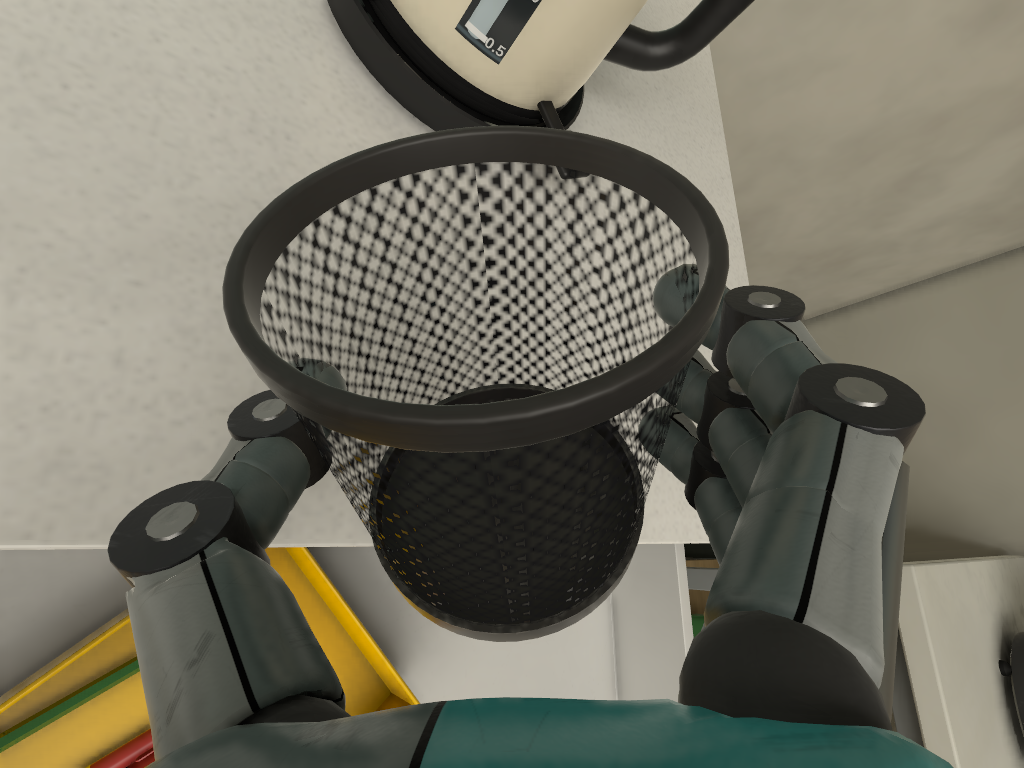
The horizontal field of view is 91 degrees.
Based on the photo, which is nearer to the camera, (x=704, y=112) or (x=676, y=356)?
(x=676, y=356)

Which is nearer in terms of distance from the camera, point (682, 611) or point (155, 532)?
point (155, 532)

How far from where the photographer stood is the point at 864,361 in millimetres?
1324

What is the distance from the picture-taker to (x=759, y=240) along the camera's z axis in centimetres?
108.0

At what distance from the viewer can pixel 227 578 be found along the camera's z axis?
0.227 feet

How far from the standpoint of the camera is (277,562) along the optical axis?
12.39 inches

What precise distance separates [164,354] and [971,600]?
1081 mm

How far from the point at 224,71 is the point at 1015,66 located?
3.231ft

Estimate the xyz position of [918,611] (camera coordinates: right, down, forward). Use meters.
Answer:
(0.542, 0.304, 0.667)

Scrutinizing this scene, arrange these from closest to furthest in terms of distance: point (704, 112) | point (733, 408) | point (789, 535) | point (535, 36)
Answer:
point (789, 535) < point (733, 408) < point (535, 36) < point (704, 112)

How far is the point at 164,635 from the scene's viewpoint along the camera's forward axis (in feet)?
0.208

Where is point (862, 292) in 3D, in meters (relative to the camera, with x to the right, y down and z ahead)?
(0.918, -0.240, 1.309)

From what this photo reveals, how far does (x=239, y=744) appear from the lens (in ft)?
0.130

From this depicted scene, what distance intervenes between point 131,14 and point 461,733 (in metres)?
0.298

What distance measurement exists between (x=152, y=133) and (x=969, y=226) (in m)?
1.393

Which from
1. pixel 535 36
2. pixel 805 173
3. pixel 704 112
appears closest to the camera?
pixel 535 36

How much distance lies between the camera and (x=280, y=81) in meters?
0.245

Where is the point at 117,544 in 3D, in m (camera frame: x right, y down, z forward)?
(-0.059, 0.024, 0.075)

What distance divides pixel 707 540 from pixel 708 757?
0.346m

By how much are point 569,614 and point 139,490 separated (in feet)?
0.502

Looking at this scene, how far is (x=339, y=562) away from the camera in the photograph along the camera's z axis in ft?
1.111

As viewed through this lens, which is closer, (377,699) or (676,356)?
(676,356)

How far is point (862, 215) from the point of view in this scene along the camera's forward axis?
0.999 metres
